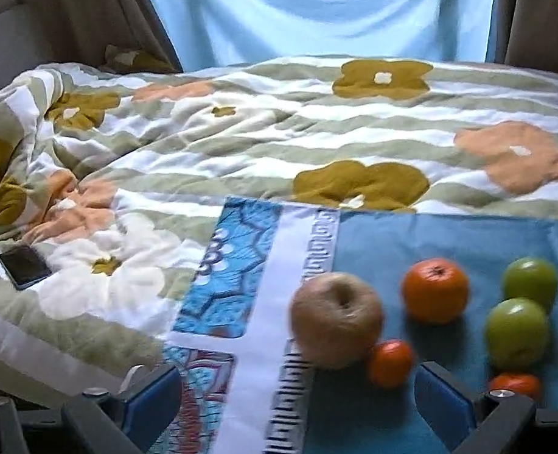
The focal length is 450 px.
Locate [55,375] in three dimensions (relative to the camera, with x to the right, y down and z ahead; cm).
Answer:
(-35.3, 22.3, 62.2)

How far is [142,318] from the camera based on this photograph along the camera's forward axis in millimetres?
638

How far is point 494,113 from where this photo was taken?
39.53 inches

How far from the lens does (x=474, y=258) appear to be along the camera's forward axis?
0.407 m

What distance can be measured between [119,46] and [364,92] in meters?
1.032

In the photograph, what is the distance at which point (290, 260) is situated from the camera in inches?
17.13

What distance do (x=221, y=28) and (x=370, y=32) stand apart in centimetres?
54.4

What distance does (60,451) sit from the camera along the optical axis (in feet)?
0.277

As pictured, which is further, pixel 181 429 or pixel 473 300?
pixel 473 300

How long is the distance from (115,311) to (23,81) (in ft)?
2.219

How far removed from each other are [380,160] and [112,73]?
1.175 metres

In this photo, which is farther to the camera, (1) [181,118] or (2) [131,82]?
(2) [131,82]

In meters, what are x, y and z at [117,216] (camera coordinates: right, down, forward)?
(-0.325, -0.026, 0.878)

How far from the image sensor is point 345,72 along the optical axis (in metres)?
1.236

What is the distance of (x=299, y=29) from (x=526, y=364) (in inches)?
59.32

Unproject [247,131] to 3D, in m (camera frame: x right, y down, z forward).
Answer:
(-0.075, -0.225, 1.052)

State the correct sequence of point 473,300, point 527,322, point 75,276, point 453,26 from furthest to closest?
point 453,26, point 75,276, point 473,300, point 527,322

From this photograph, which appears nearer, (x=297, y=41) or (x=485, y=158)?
(x=485, y=158)

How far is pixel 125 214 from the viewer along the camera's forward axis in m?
0.878

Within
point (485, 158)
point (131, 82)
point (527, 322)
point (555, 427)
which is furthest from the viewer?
point (131, 82)

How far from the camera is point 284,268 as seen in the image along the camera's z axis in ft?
1.403

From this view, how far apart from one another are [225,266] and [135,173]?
2.099ft

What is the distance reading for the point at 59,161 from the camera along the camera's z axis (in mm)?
987
